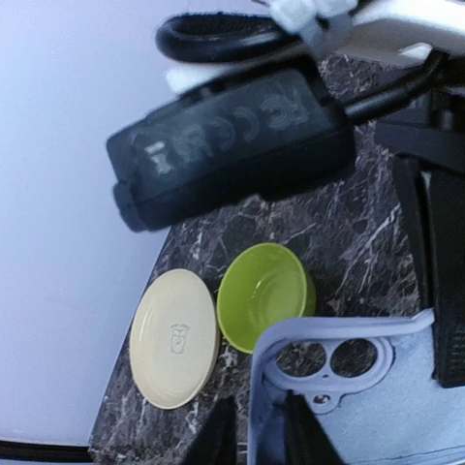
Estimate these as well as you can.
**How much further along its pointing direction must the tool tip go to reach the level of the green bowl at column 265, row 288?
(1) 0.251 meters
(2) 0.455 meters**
1

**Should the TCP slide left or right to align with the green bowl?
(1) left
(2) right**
2

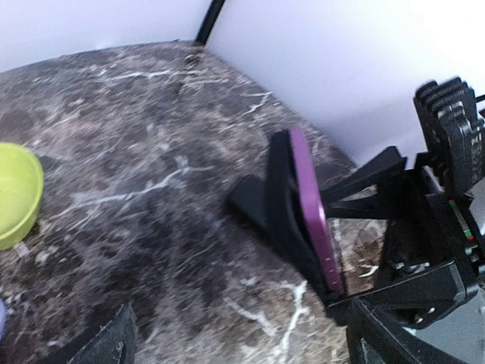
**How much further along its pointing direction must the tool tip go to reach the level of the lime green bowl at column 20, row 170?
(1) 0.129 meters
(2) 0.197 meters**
1

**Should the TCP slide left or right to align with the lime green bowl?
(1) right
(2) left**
2

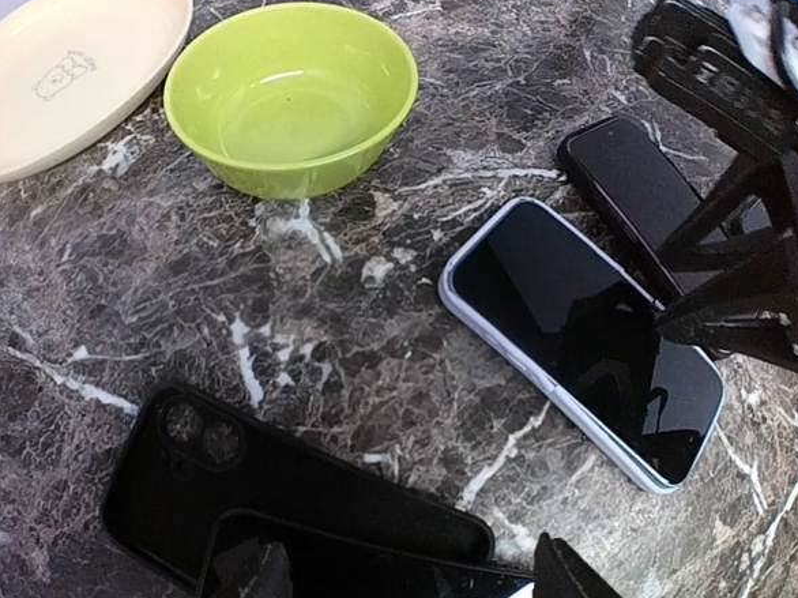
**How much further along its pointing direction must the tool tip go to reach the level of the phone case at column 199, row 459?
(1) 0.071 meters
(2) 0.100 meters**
1

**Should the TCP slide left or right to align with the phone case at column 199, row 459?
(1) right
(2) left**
2

